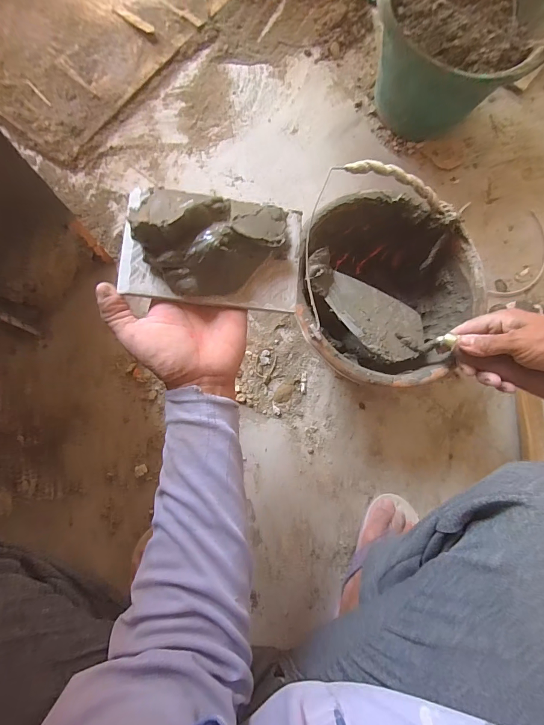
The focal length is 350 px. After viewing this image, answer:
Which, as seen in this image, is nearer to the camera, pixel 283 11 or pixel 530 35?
pixel 530 35

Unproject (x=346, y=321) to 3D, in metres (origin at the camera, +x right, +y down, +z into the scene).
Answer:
(0.095, -0.052, 0.450)

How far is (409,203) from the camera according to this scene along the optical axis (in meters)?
0.452

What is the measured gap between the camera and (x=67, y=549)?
51.9 cm

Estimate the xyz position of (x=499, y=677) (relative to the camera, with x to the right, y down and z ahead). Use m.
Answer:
(0.129, 0.179, 0.200)

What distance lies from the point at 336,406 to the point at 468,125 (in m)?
0.588

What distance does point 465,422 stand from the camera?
594mm

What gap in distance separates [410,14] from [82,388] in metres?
0.771

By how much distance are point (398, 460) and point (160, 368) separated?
0.448 metres

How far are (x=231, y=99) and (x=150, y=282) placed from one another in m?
0.577

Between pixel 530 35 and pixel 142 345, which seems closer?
pixel 142 345

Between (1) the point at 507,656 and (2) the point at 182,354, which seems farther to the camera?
(2) the point at 182,354

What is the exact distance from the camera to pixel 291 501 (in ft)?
1.820

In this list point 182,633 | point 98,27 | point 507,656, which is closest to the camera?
point 507,656

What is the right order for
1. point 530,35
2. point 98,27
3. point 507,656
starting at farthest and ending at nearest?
point 98,27
point 530,35
point 507,656

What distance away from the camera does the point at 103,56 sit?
66.4cm

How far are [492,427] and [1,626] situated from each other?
2.150 feet

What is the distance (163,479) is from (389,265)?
0.470m

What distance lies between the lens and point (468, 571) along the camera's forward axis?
21.6 cm

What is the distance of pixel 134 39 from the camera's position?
2.210 ft

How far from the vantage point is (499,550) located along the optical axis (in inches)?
8.02

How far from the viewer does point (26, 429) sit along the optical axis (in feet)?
1.815

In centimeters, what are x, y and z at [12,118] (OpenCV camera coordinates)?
(-47.1, -44.4, 63.8)
